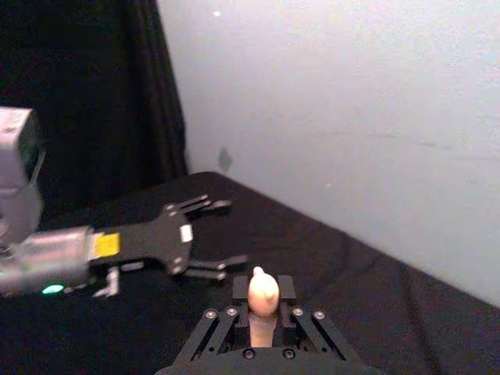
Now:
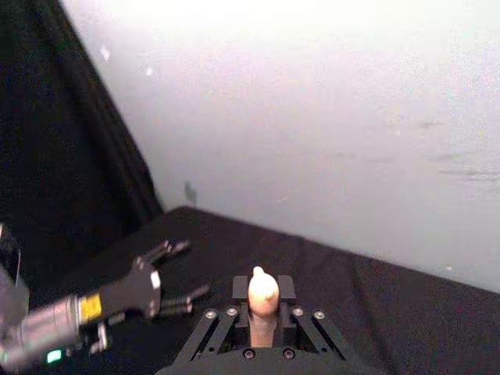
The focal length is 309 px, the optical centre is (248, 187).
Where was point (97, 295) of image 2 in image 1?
[116, 234]
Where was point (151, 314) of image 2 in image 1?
[174, 271]
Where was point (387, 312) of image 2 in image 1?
[447, 339]
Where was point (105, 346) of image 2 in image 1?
[113, 293]
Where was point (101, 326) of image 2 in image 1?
[114, 270]
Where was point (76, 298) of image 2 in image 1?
[92, 231]
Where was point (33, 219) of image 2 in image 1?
[57, 149]
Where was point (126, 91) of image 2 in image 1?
[182, 35]
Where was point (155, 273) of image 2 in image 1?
[188, 225]
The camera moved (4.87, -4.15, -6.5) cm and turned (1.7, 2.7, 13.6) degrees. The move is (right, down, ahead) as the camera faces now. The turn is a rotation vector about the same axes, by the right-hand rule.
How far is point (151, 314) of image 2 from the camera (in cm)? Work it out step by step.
In image 1: (174, 271)
Lens distortion: small
Corrected for the turn = (174, 271) rotated by (-1.7, -2.7, -13.6) degrees = (181, 299)
Parallax in x = 181 − 151 = 30 px
Pixels from centre = 181 − 248 = -67 px
Depth = (focal length × move right − pixels from centre × move ahead) ÷ parallax = (309 × 4.87 − (-67) × (-6.5)) ÷ 30 = (1504.83 − 435.5) ÷ 30 = 1069.33 ÷ 30 = 35.6 cm
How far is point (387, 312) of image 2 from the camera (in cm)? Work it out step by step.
In image 1: (447, 339)
Lens distortion: small
Corrected for the turn = (447, 339) rotated by (-1.7, -2.7, -13.6) degrees = (460, 297)
Parallax in x = 460 − 387 = 73 px
Pixels from centre = 460 − 248 = 212 px
Depth = (focal length × move right − pixels from centre × move ahead) ÷ parallax = (309 × 4.87 − 212 × (-6.5)) ÷ 73 = (1504.83 − (-1378)) ÷ 73 = 2882.83 ÷ 73 = 39.5 cm
